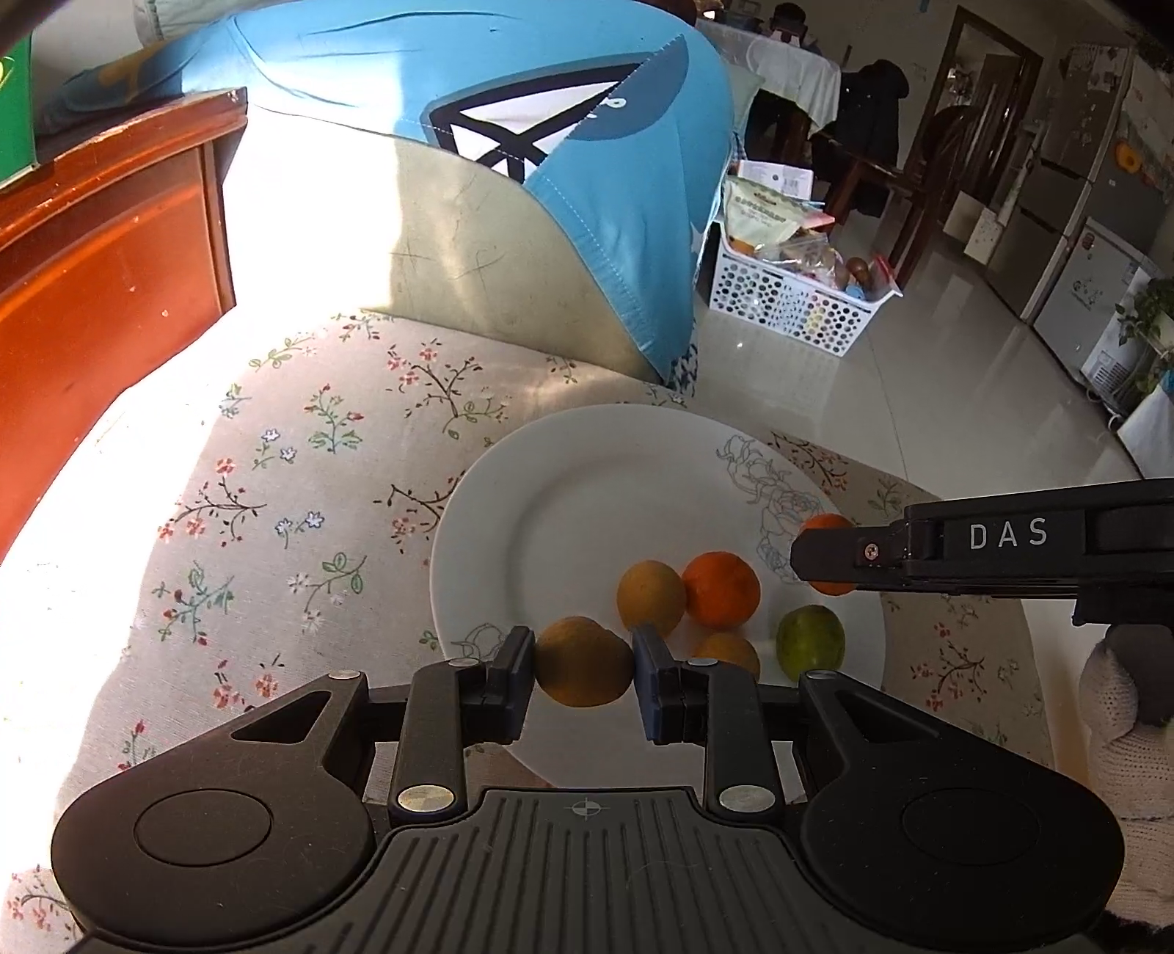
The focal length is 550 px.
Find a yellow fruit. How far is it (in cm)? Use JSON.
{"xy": [650, 595], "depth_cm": 20.3}
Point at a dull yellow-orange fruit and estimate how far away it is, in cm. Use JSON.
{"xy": [584, 663], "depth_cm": 13.4}
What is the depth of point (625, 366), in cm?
32.0
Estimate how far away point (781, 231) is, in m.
0.961
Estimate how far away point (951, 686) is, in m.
0.228
